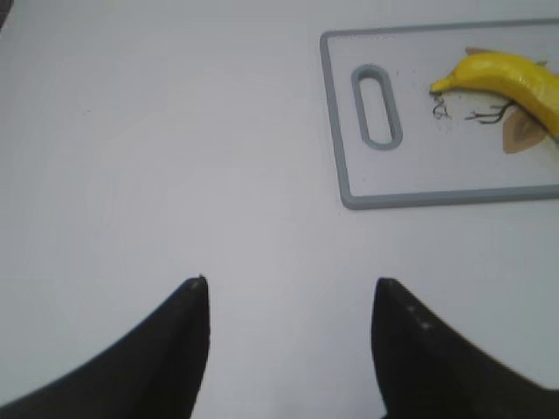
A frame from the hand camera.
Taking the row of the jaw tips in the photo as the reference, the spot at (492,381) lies below it.
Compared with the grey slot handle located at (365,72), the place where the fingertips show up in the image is lower.
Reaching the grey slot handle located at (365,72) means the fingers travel 9 centimetres to the right, 4 centimetres up and 38 centimetres forward.
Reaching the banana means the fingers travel 22 centimetres to the right, 4 centimetres up and 33 centimetres forward.
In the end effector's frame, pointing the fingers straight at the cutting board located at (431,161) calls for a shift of 14 centimetres to the right and 4 centimetres down.
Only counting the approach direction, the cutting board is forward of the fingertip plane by 29 centimetres.
